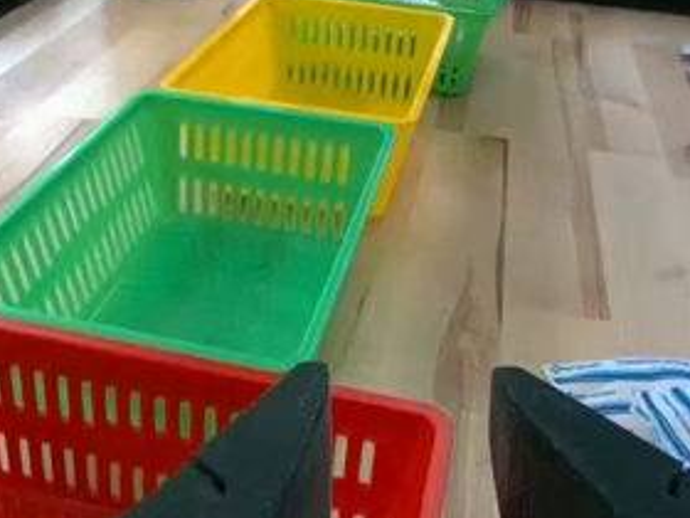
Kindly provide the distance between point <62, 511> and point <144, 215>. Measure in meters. 0.150 meters
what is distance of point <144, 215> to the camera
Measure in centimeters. 36.4 centimeters
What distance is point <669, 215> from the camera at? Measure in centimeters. 41.8 centimeters
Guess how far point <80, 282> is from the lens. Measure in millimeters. 319 millimeters
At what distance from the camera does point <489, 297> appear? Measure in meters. 0.356 meters
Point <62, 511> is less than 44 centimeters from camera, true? yes
